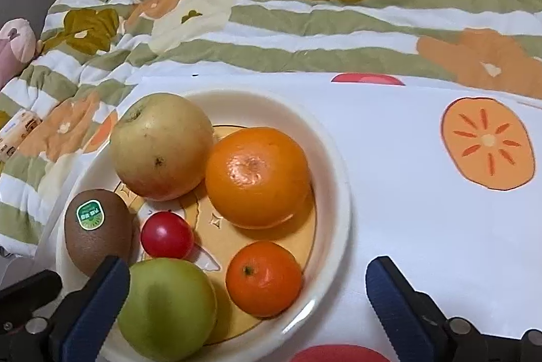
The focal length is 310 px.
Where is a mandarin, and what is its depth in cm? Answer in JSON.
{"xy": [265, 277], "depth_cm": 13.8}
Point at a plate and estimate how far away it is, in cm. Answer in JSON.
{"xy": [338, 193], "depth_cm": 15.4}
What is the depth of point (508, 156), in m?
0.160
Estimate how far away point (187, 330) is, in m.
0.129
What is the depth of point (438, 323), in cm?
6.7
